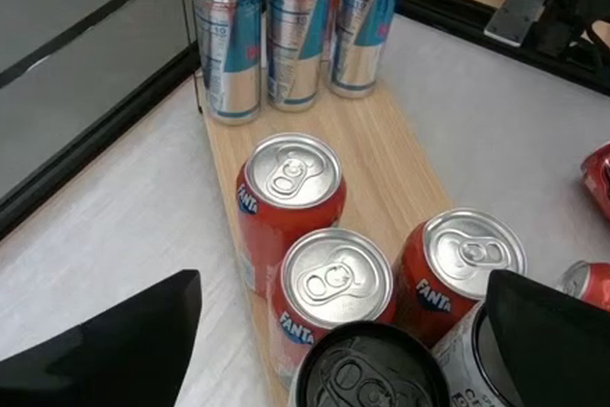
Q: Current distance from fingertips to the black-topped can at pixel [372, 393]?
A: 6.6cm
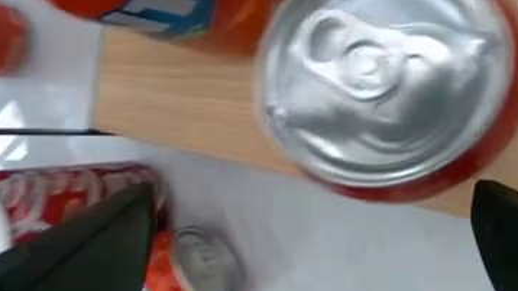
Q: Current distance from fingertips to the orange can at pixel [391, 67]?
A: 3.7cm
